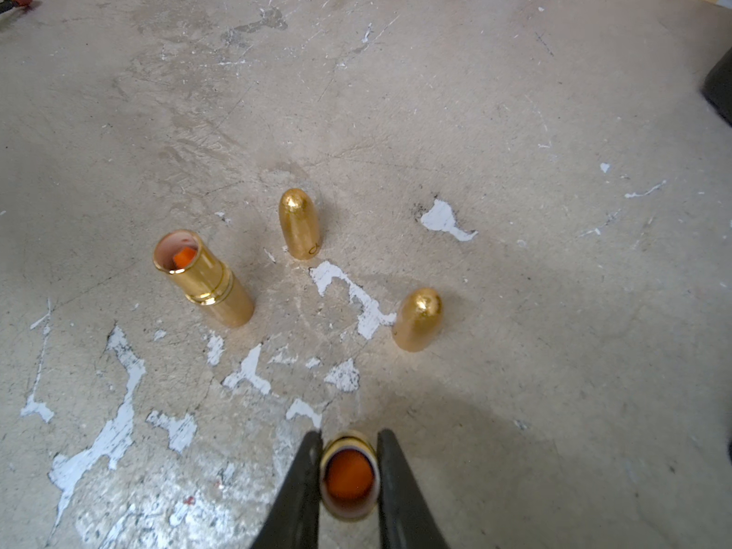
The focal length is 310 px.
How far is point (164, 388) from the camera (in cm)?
14.3
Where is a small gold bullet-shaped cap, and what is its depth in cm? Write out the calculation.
Position in the image: (300, 224)
Edge pixels: (281, 228), (318, 219)
Size in the image = sqrt((318 - 281)**2 + (228 - 219)**2) = 38 px
Physical size ~ 1.8 cm
Distance from the camera = focal length * physical size / size in the image = 310 * 1.8 / 38 = 14.7 cm
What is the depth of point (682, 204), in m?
0.182
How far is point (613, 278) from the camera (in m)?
0.163
